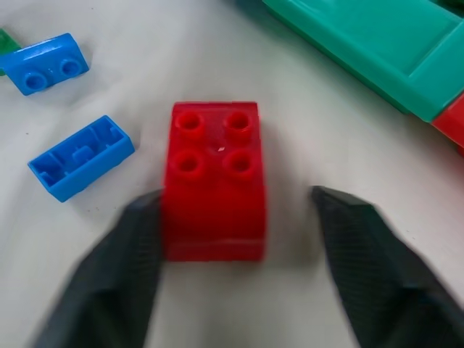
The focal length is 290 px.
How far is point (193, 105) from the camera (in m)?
0.103
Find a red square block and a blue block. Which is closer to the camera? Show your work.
Red square block: at (213, 206), depth ≈ 8.5 cm
Blue block: at (83, 157), depth ≈ 10.7 cm
Comparison: 8.5 < 10.7
Answer: red square block
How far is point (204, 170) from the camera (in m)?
0.090
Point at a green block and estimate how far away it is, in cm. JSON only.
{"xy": [402, 46], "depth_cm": 10.0}
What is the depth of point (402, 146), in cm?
11.5
